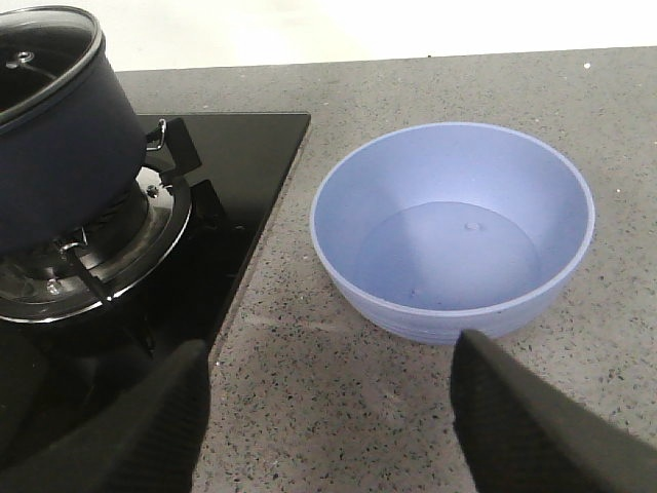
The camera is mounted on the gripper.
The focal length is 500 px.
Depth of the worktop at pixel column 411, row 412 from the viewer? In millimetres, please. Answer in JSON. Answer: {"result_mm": 271}
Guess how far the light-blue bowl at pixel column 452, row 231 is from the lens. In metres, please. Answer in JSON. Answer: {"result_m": 0.338}
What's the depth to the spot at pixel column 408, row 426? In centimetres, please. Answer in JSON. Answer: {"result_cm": 26.6}
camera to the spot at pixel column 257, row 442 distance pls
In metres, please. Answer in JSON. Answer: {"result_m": 0.275}
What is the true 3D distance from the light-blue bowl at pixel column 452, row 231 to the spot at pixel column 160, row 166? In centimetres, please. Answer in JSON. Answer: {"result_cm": 25.9}
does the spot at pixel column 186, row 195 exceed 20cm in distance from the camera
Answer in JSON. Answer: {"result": true}
